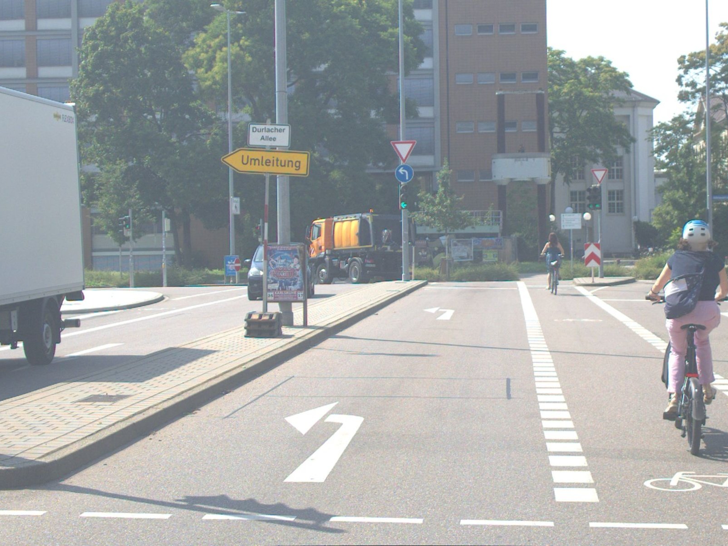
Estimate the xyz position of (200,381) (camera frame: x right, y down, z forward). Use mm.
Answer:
(-1592, 1048, 15215)

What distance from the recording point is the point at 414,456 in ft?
35.7

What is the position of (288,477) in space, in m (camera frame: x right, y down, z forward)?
(-0.49, 1.31, 10.05)

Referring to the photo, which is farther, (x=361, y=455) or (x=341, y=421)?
(x=341, y=421)

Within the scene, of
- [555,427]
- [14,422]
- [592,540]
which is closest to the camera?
[592,540]

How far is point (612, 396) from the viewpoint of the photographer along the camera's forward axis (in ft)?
49.7

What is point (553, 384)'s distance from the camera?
641 inches

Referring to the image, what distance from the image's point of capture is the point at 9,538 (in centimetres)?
797

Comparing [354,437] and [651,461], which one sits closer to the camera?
[651,461]

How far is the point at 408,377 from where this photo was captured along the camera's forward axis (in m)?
17.2

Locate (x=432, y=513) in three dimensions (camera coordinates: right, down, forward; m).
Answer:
(0.39, 1.34, 8.70)

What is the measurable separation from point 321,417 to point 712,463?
3.79 m

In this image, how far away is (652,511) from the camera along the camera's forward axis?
29.1ft

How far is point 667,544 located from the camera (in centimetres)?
790

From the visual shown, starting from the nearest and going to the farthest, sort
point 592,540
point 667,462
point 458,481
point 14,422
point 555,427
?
point 592,540 < point 458,481 < point 667,462 < point 14,422 < point 555,427

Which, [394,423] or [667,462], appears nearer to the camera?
[667,462]

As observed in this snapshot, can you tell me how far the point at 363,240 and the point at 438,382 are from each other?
5300 cm

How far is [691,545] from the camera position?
309 inches

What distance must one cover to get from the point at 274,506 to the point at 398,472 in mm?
1425

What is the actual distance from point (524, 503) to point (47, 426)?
4.16 m

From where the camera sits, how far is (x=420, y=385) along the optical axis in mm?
16263

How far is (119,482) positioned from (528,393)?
6225 mm

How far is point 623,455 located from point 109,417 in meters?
3.98
